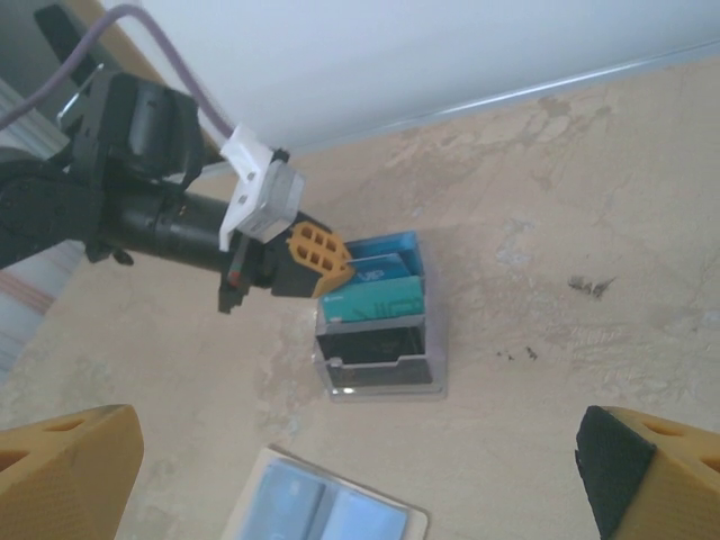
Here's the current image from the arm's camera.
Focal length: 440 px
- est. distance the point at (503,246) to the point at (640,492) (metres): 0.362
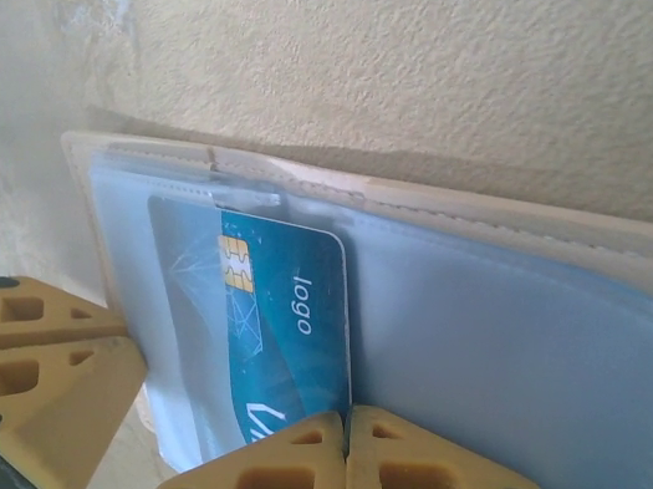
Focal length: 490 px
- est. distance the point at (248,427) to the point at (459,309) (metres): 0.063
